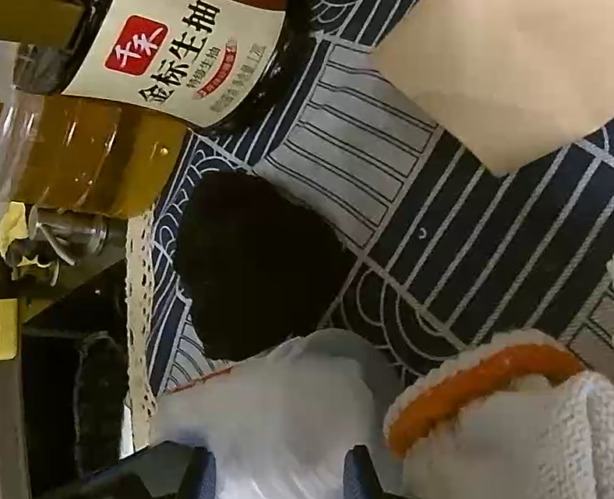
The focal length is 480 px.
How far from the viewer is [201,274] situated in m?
0.171

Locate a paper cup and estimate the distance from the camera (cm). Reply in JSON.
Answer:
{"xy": [545, 38], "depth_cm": 8.9}

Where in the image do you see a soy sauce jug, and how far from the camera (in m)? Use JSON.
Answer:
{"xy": [186, 46], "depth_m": 0.179}

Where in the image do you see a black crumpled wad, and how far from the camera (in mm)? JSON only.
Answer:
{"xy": [256, 264], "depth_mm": 159}

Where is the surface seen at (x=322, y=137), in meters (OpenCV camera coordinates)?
(0.007, -0.047, 0.197)

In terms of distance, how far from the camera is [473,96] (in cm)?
10.2

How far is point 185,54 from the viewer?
0.181m

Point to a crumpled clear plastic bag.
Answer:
[287, 420]

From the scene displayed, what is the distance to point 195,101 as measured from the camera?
0.676 ft

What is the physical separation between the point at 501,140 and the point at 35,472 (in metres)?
0.697

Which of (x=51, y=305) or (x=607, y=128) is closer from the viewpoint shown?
(x=607, y=128)

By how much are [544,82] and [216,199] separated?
120 millimetres

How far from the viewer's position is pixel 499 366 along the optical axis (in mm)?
100

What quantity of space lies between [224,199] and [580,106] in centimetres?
12.3

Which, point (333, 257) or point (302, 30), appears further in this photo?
point (302, 30)

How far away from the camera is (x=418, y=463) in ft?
0.330

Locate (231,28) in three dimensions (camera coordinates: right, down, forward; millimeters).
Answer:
(-30, -95, 185)

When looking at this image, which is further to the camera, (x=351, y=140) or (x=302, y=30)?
(x=302, y=30)

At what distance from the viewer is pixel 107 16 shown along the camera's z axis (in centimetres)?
15.3

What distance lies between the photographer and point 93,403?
1.790 feet

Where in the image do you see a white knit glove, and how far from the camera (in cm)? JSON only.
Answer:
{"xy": [529, 475], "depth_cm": 7.5}

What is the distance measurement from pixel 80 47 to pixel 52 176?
111 mm
